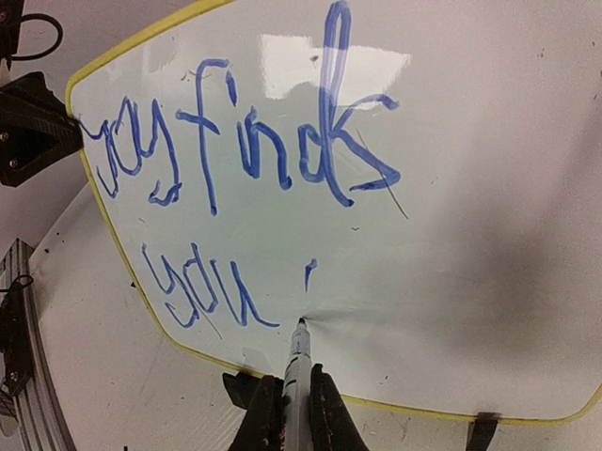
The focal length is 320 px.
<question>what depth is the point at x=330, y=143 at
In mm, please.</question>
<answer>107</answer>
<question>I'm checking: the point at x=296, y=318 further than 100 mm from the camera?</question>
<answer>Yep</answer>
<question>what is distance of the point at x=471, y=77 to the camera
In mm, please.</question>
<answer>77</answer>
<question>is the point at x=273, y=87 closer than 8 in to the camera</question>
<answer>Yep</answer>
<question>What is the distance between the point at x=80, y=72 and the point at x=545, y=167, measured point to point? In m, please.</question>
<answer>0.219</answer>
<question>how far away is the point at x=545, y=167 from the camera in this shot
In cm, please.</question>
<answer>7.8</answer>
